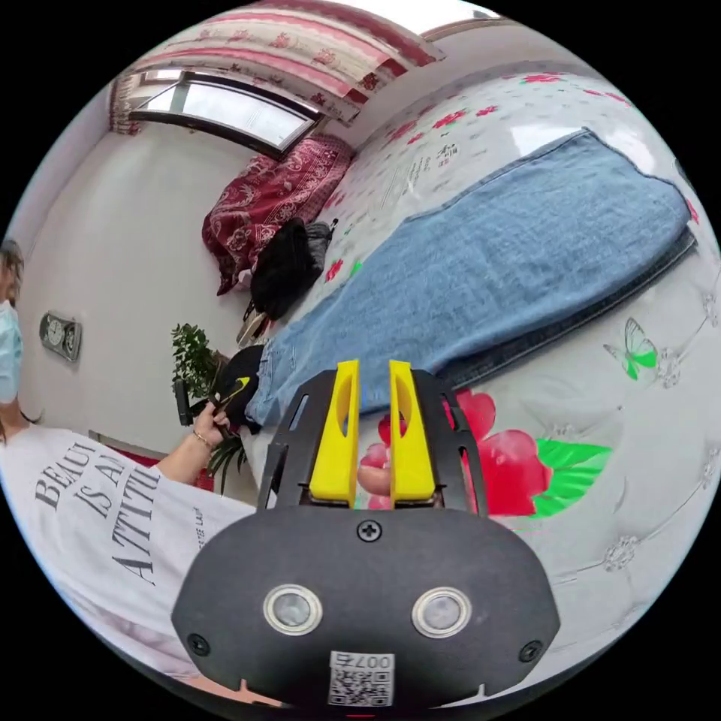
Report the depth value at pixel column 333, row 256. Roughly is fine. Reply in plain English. Pixel column 333, row 256 sits about 63 cm away.
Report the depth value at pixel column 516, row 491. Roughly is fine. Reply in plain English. Pixel column 516, row 491 sits about 13 cm away.
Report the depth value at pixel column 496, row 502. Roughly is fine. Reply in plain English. Pixel column 496, row 502 sits about 14 cm away.
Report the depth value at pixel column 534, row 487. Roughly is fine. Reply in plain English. Pixel column 534, row 487 sits about 12 cm away.
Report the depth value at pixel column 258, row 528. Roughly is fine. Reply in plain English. Pixel column 258, row 528 sits about 4 cm away.
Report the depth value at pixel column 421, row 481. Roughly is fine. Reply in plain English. Pixel column 421, row 481 sits about 6 cm away.
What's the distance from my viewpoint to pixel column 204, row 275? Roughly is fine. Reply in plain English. About 121 cm from the camera.
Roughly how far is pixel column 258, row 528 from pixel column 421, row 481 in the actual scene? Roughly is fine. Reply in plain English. I'd say 5 cm.
